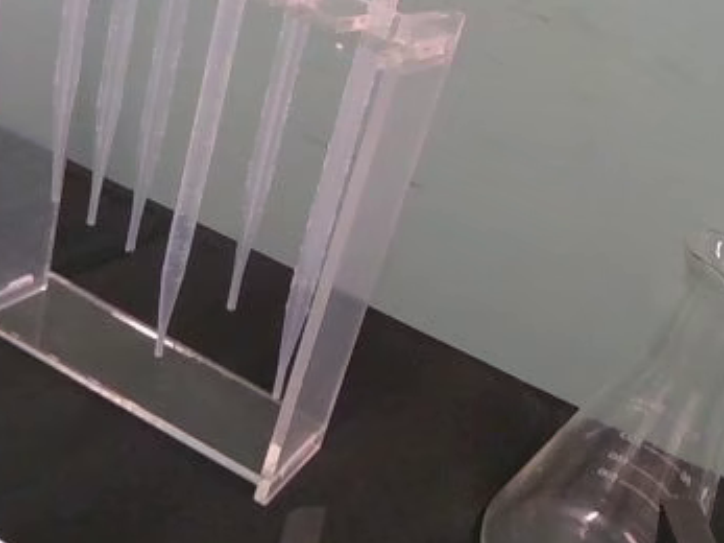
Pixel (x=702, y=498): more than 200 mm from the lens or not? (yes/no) yes
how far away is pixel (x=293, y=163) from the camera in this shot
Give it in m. About 0.749 m from the camera.
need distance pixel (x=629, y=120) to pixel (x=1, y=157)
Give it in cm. roughly 44.7 cm
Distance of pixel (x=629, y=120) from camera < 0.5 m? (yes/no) no
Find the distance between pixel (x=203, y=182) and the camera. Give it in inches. The depth is 11.6 in.
